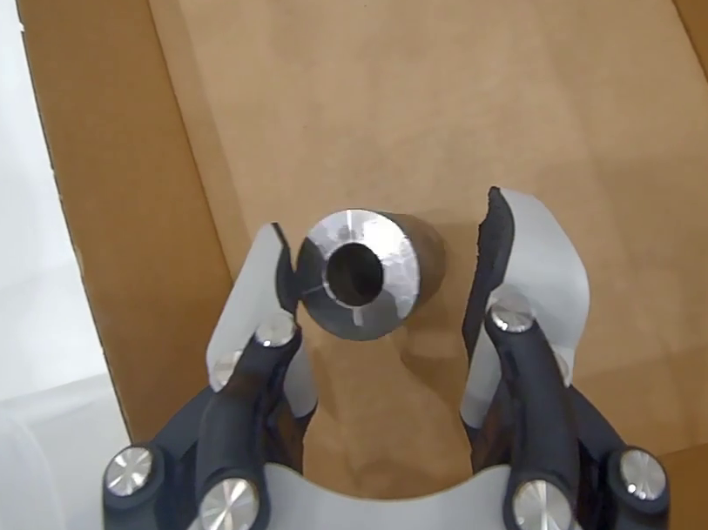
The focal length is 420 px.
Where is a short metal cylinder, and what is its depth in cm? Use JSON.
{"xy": [367, 269], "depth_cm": 12.6}
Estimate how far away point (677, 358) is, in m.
0.143
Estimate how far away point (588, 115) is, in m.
0.150
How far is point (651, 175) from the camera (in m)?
0.145
